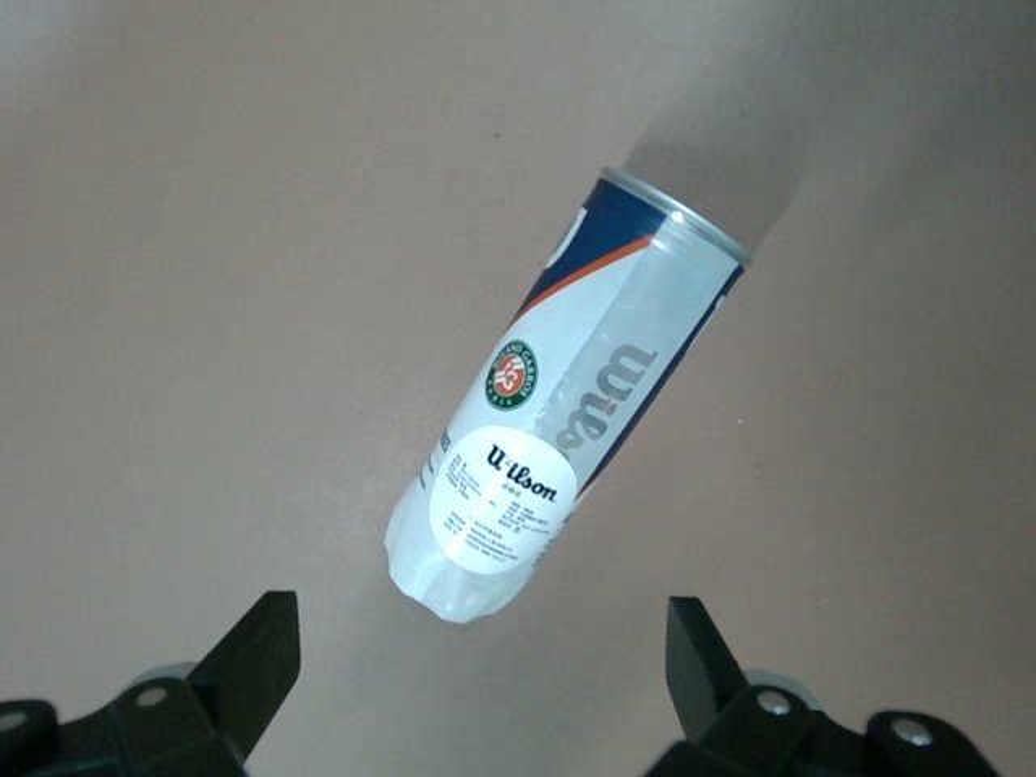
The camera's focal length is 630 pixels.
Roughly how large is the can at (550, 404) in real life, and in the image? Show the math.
Physical size: about 20.6 cm
Edge pixels: (420, 601), (684, 205)
Size in the image = sqrt((684 - 420)^2 + (601 - 205)^2) = 476 px
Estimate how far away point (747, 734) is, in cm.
9.7
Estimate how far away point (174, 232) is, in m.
0.341
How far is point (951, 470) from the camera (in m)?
0.308
